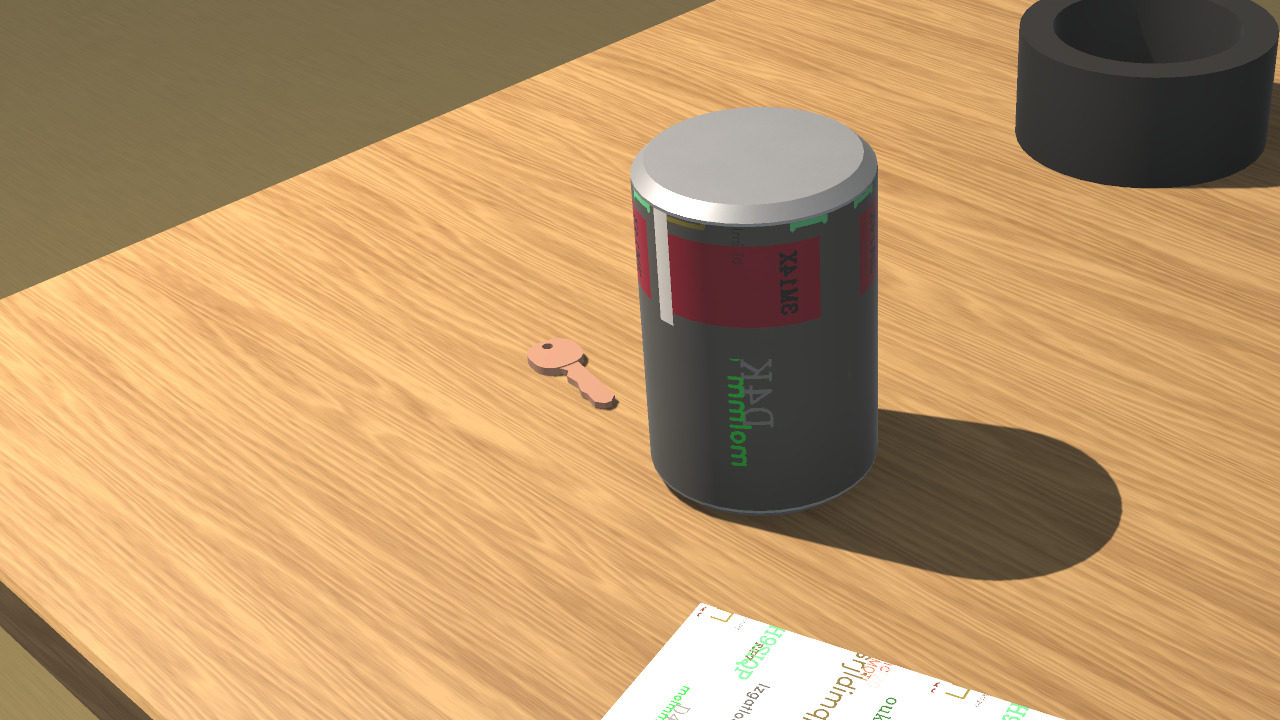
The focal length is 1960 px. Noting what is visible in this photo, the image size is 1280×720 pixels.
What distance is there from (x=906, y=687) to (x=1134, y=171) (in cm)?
33.2

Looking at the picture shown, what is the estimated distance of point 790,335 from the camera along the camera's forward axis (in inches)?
22.73

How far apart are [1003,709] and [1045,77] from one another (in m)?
0.350

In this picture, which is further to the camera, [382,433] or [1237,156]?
[1237,156]

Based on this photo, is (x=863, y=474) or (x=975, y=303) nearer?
(x=863, y=474)

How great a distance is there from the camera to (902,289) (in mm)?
730

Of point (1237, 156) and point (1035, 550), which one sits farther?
point (1237, 156)

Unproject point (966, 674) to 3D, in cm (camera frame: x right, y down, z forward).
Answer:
(9.1, 8.8, 54.8)

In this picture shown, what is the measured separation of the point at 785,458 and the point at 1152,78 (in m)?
0.262

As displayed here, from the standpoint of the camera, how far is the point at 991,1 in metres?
0.960

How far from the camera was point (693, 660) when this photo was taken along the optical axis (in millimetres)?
537

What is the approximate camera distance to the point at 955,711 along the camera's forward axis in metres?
0.513

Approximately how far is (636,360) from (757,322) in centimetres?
13.1

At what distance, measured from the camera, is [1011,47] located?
912mm

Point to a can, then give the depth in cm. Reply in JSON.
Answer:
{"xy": [759, 307], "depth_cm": 57.1}

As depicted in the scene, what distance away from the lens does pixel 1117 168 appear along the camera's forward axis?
78.4 cm

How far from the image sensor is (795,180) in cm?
56.9

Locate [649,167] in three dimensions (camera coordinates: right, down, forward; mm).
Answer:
(3, -57, 583)
